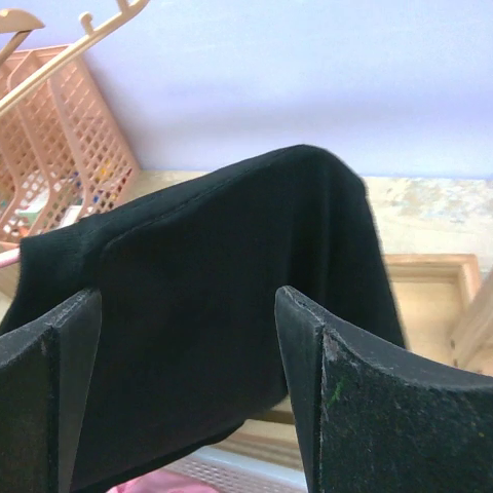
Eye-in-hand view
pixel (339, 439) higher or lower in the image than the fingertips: lower
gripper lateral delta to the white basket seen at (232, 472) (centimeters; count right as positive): 4.2
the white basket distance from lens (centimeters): 39.4
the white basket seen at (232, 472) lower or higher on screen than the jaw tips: lower
